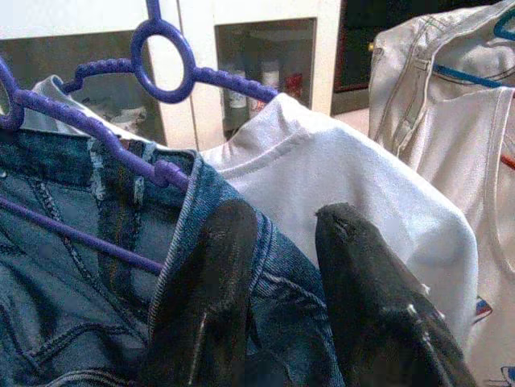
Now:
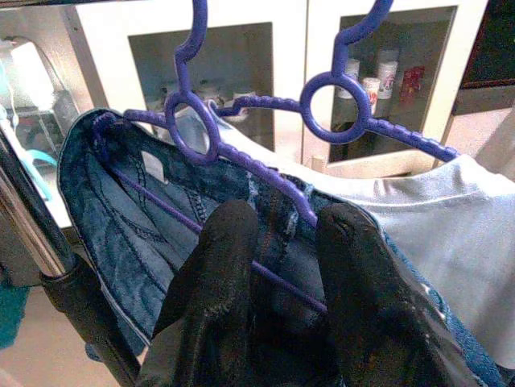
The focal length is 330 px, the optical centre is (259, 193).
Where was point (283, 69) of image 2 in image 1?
[164, 79]
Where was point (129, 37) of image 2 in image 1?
out of view
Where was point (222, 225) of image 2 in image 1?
on the gripper
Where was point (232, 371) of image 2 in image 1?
on the gripper
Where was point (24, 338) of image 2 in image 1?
out of view
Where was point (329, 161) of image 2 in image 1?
hidden
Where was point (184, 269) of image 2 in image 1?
on the gripper
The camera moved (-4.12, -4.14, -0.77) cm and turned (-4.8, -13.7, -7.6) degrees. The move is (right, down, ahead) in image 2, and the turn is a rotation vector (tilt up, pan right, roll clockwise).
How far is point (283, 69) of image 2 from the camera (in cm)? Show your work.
Match in image 1: (164, 79)
Lens distortion: small
Without the rotation = (164, 79) rotated by (4.8, 13.7, 7.6) degrees = (261, 45)
Disparity in y = 45 − 69 = -24 px
Pixels from centre = 45 − 193 = -148 px
Depth = (focal length × move down − pixels from centre × move ahead) / disparity = (330 × (-4.14) − (-148) × (-0.77)) / (-24) = (-1366.2 − 113.96) / (-24) = -1480.16 / (-24) = 61.7 cm
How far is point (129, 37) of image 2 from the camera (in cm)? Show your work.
Match in image 1: out of view, so can't triangulate
Depth by eye ≈ 51.7 cm
